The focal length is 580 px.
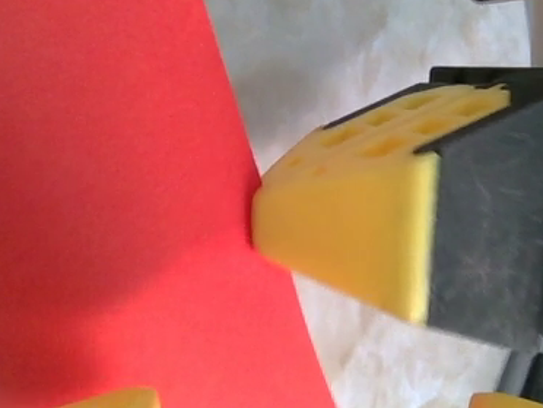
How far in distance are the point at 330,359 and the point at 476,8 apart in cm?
28.3

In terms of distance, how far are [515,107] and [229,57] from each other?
11.3cm

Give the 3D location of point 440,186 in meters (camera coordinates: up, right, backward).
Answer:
(0.003, 0.029, -0.098)

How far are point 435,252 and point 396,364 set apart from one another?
207 millimetres

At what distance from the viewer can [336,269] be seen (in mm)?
110

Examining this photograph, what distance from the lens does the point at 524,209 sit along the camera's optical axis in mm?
109

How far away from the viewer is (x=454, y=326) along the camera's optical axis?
10.8 centimetres

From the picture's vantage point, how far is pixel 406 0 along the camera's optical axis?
30.7cm

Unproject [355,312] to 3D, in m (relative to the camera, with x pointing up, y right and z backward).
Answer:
(-0.049, 0.039, -0.260)

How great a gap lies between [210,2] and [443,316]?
0.131 meters

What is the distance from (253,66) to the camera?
20.5 cm

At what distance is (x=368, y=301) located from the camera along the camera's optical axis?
0.108m

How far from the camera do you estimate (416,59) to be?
1.032 ft

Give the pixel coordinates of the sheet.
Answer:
(43, 116)

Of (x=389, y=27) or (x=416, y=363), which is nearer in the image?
(x=389, y=27)

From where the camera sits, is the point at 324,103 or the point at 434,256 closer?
the point at 434,256

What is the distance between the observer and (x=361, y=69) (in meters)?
0.266

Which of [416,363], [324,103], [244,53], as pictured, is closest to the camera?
[244,53]
